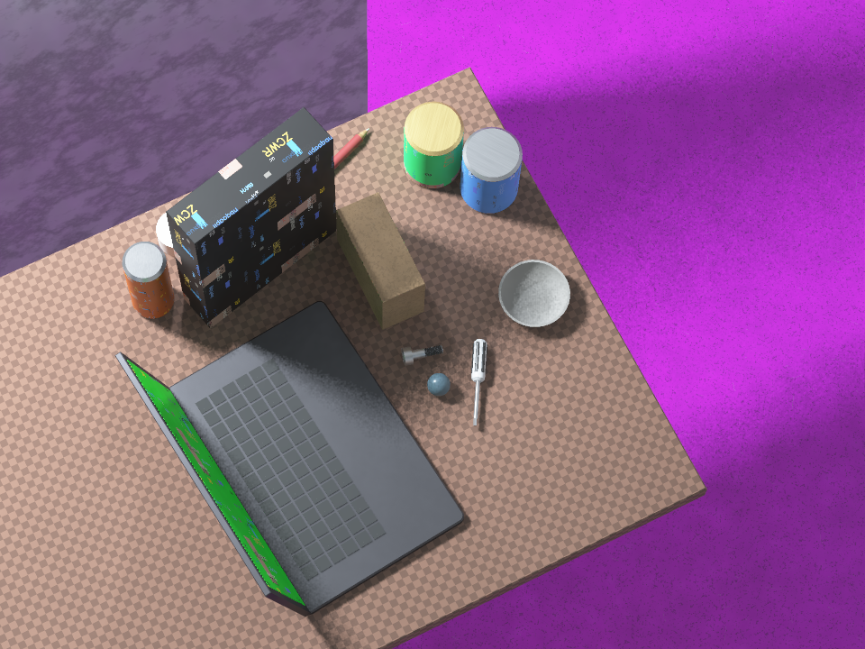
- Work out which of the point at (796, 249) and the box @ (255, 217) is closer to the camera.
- The box @ (255, 217)
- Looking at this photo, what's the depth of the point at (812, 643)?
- Approximately 3.8 metres
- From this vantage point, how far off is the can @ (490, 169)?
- Approximately 3.0 metres
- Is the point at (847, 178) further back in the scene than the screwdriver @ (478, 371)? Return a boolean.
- True
